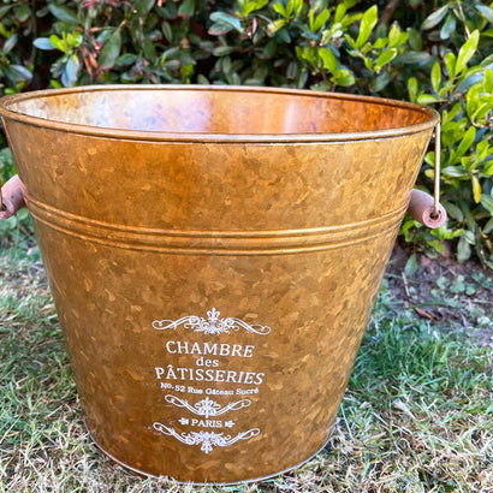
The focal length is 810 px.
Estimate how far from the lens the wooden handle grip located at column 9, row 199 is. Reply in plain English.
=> About 56.4 cm.
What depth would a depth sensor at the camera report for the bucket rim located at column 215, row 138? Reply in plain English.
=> About 45.9 cm from the camera.
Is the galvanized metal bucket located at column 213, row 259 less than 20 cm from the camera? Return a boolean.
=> false
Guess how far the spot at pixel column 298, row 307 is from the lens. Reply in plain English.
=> About 52.1 cm from the camera.
